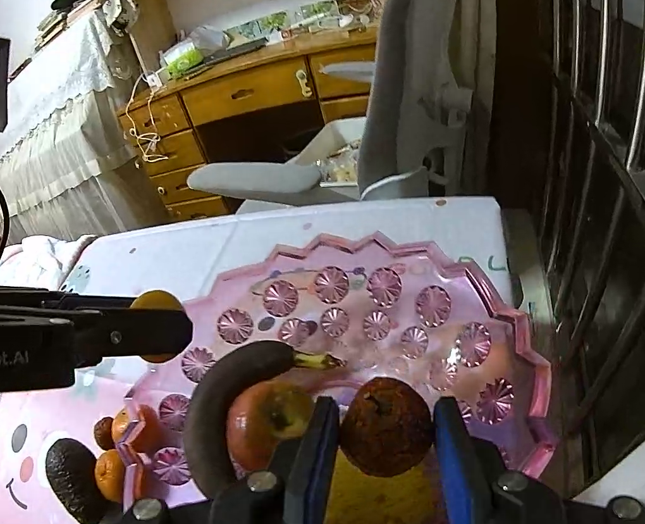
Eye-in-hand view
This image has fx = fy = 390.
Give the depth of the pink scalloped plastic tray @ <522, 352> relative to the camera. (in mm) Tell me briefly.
The depth of the pink scalloped plastic tray @ <522, 352> is 190 mm.
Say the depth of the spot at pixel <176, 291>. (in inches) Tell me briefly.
The spot at pixel <176, 291> has a depth from the camera of 17.1 in.
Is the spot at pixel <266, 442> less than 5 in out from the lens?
No.
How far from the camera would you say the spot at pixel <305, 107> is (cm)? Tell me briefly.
The spot at pixel <305, 107> lies at roughly 118.4 cm from the camera.
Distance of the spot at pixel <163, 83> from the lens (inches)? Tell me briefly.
In camera coordinates, the spot at pixel <163, 83> has a depth of 52.3 in.
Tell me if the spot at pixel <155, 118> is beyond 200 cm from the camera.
No.
